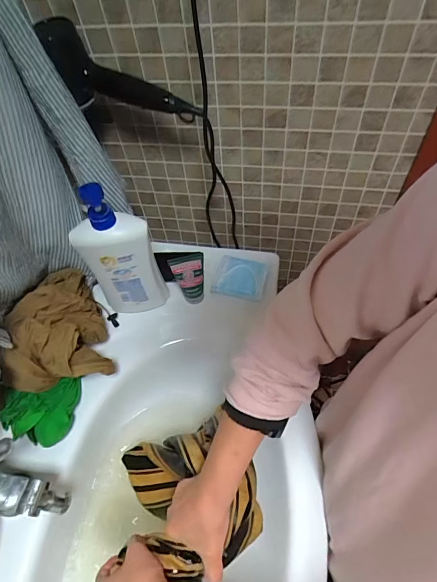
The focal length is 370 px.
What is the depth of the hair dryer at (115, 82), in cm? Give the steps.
Edge pixels: (38, 21), (189, 122)
Actual span ≈ 28.4 cm
Span in the image = sqrt((189 - 38)^2 + (122 - 21)^2) = 182 px
Distance from the camera = focal length * actual span / span in the image = 370 * 28.4 / 182 = 57.7 cm
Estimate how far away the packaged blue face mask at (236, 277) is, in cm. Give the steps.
Edge pixels: (215, 273), (264, 284)
Actual span ≈ 9.7 cm
Span in the image = sqrt((264 - 215)^2 + (284 - 273)^2) = 50 px
Distance from the camera = focal length * actual span / span in the image = 370 * 9.7 / 50 = 71.8 cm
